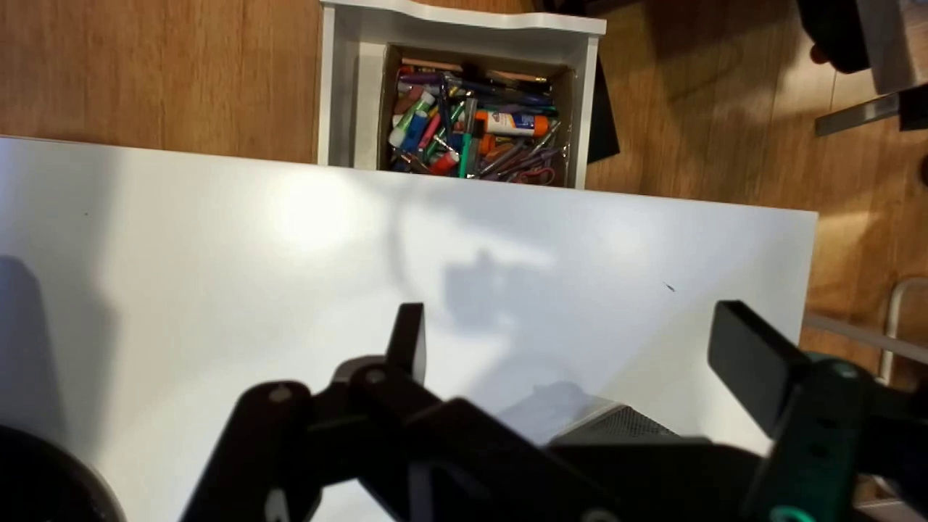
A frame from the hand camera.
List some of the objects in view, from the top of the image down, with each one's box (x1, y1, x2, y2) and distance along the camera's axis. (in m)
- white drawer: [318, 0, 606, 188]; 0.643 m
- cardboard box: [377, 44, 575, 187]; 0.688 m
- green marker: [388, 91, 435, 147]; 0.674 m
- green marker: [458, 97, 478, 178]; 0.682 m
- blue marker: [399, 110, 428, 154]; 0.677 m
- red scissors: [510, 167, 555, 186]; 0.701 m
- black mesh object: [552, 405, 676, 444]; 0.372 m
- black round object: [0, 426, 121, 522]; 0.338 m

